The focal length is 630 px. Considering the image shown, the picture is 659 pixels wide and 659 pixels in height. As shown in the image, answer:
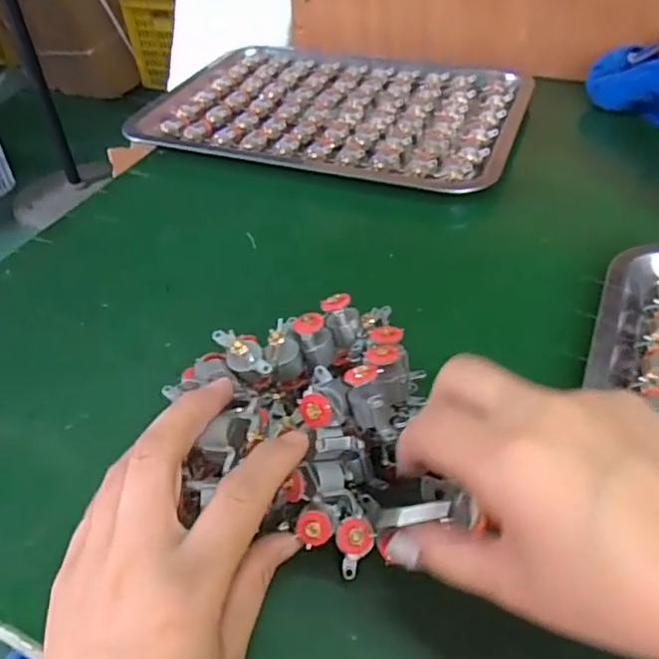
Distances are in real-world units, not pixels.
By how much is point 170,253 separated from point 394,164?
0.202m

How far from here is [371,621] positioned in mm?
262

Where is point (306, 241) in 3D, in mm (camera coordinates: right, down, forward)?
(-18, -67, 476)

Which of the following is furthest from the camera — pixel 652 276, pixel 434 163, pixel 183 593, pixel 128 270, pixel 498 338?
pixel 434 163

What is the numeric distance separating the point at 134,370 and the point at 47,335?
68mm

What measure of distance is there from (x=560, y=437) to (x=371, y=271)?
277 mm

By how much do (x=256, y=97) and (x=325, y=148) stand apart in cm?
14.2

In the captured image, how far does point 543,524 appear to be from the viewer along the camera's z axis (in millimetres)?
181

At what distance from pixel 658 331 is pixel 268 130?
384mm

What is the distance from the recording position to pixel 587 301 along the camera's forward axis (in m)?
0.379

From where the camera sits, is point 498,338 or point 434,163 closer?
point 498,338

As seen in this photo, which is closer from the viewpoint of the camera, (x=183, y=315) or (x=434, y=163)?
(x=183, y=315)

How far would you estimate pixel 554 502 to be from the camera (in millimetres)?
179

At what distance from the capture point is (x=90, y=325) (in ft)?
1.339

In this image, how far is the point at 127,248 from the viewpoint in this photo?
473 mm

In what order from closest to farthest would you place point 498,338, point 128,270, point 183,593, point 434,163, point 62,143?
point 183,593, point 498,338, point 128,270, point 434,163, point 62,143

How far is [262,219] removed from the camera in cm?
49.3

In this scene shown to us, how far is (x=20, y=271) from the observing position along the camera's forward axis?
0.455m

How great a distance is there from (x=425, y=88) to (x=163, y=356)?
41.7cm

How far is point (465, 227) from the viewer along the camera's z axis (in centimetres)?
48.0

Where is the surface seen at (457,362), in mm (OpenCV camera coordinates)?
(47, 12, 233)

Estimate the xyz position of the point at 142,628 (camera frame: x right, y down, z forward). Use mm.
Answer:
(-60, 96, 201)

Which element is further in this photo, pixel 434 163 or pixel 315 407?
pixel 434 163
